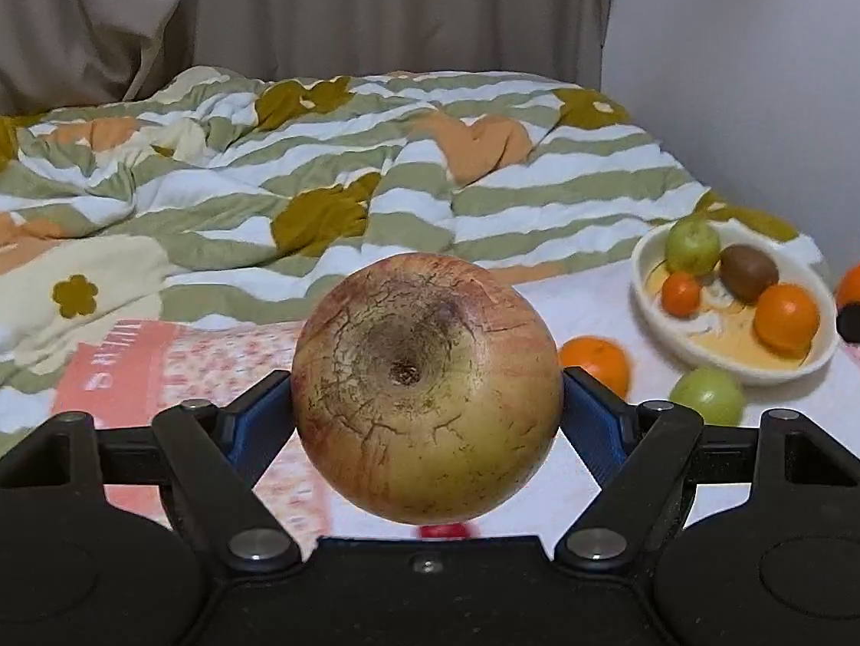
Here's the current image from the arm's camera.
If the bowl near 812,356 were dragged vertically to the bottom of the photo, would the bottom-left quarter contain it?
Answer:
no
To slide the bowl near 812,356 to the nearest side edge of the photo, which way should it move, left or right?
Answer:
right
